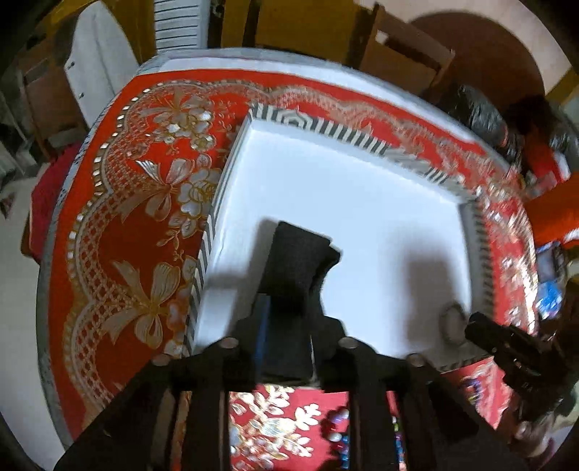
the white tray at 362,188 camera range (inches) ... 8.7
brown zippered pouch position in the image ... not in view
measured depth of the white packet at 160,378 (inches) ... not in this picture
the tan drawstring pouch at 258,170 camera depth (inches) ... not in frame
